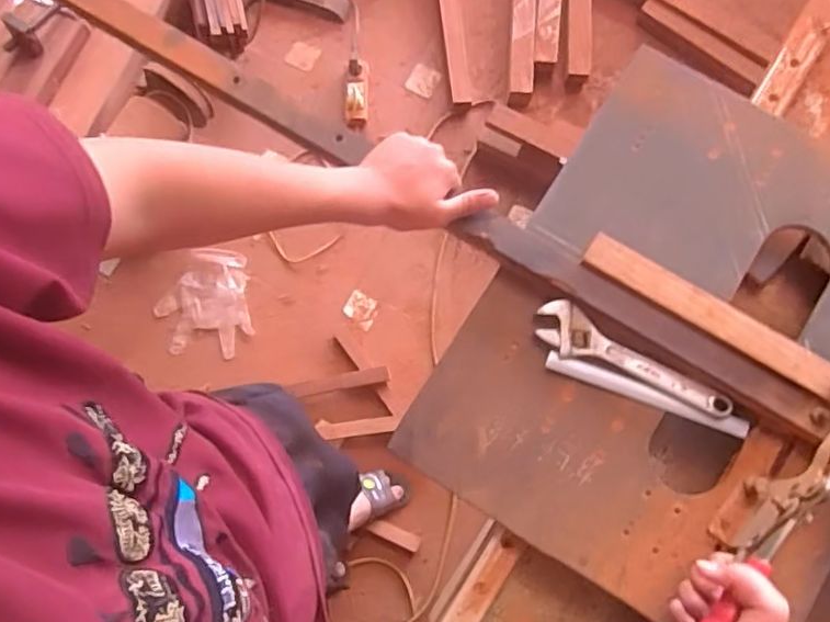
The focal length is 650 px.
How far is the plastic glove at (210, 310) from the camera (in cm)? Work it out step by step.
Edge pixels: (225, 249), (225, 361)
True size parallel to the image plane: about 26.1 cm
Apparent size = 361 - 249 = 112 px
Depth = focal length * true size / apparent size = 650 * 26.1 / 112 = 151.5 cm
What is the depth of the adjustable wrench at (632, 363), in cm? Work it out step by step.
Edge pixels: (540, 307), (726, 419)
True size parallel to the image plane: about 20.5 cm
Apparent size = sqrt((726 - 540)^2 + (419 - 307)^2) = 217 px
Depth = focal length * true size / apparent size = 650 * 20.5 / 217 = 61.4 cm
